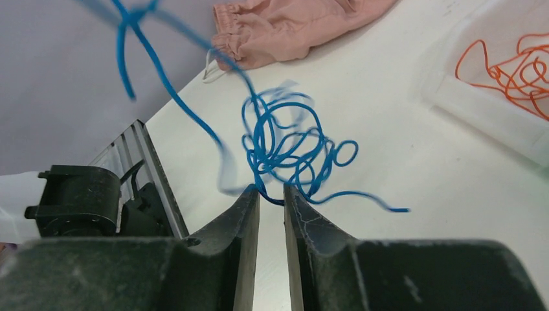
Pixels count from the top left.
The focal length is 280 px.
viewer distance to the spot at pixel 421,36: 35.7 centimeters
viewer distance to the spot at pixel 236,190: 37.2 centimeters
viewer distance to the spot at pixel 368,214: 27.6 centimeters
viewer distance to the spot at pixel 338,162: 32.2 centimeters
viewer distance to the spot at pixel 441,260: 3.2 centimeters
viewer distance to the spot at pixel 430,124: 29.3 centimeters
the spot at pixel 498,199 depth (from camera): 23.2 centimeters
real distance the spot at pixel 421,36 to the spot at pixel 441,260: 40.4 centimeters
